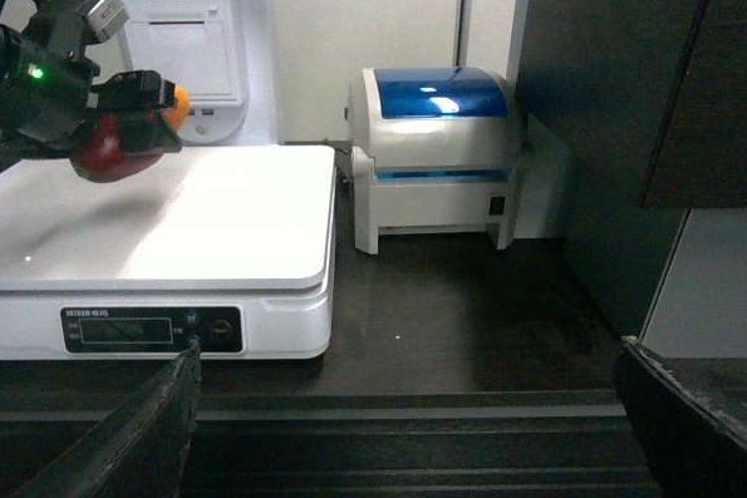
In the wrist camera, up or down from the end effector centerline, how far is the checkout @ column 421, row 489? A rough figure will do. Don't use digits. Down: thirty-two centimetres.
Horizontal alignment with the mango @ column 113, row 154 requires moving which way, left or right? Left.
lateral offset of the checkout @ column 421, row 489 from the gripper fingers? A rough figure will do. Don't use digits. Right: five centimetres.
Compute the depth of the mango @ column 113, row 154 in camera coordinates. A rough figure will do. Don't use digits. Thirty-six centimetres.
